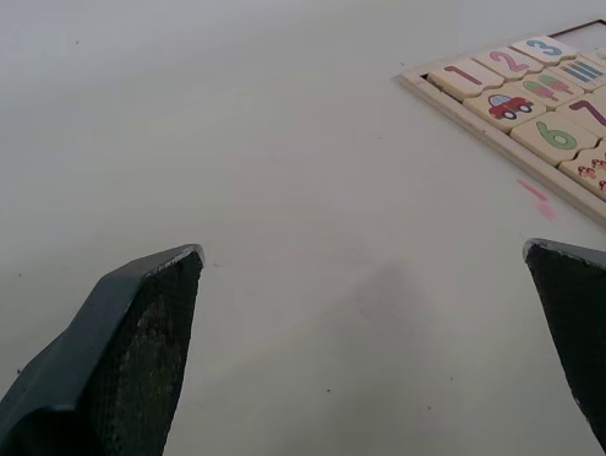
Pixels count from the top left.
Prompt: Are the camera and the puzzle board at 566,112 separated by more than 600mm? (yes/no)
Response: No

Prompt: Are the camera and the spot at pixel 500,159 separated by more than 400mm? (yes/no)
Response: No

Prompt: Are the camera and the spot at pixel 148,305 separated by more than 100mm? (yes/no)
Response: No

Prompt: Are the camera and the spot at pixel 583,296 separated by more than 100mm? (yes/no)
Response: No

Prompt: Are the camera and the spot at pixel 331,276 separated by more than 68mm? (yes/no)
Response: Yes

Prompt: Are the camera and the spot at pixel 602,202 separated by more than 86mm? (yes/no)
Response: Yes

